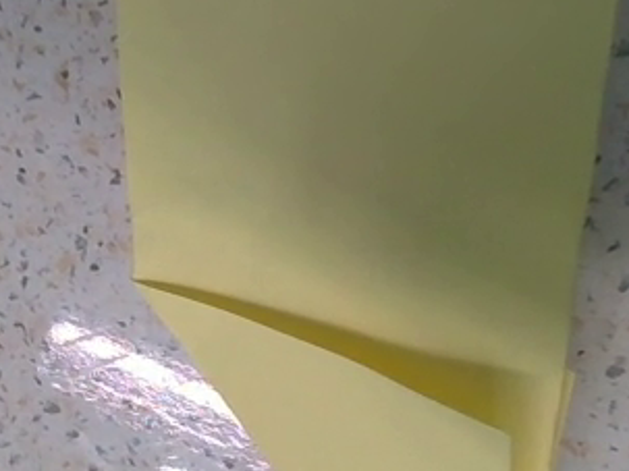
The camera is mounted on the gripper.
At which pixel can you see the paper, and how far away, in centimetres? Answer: [368, 73], 16.2 cm
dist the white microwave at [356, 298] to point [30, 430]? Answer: not visible
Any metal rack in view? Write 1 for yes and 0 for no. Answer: 0
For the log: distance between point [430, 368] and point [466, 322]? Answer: 1.2 cm
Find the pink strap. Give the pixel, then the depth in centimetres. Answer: no pink strap in view
